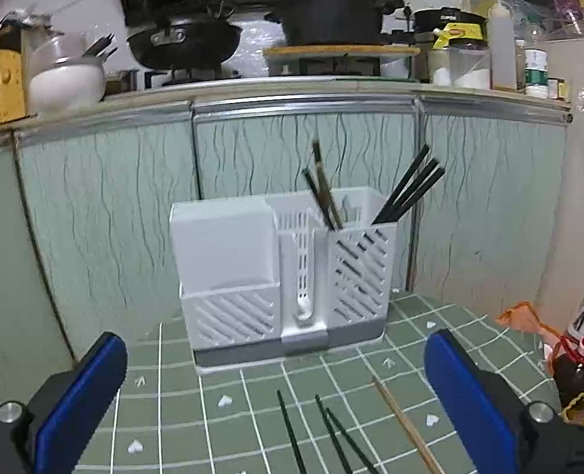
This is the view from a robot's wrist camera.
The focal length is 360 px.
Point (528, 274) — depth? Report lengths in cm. About 82.7 cm
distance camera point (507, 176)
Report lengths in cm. About 72.2 cm
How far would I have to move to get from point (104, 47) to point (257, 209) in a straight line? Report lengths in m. About 0.611 m
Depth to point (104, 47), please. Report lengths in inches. About 25.4 in
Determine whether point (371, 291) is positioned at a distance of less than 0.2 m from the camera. No
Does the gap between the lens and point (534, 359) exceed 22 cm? Yes
